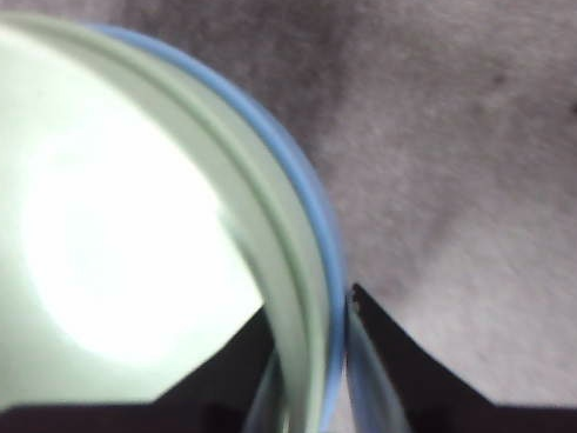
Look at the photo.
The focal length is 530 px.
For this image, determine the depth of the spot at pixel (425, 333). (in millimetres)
Somewhere near 181 mm.

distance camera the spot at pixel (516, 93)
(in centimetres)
Roughly 15.7 cm.

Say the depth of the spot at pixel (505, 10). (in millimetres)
The spot at pixel (505, 10) sits about 153 mm away.

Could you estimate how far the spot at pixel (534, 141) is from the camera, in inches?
Estimated at 6.2 in.

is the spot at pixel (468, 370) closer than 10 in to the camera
Yes.

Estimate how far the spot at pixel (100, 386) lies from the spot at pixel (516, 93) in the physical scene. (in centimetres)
About 15.8 cm, straight-line.

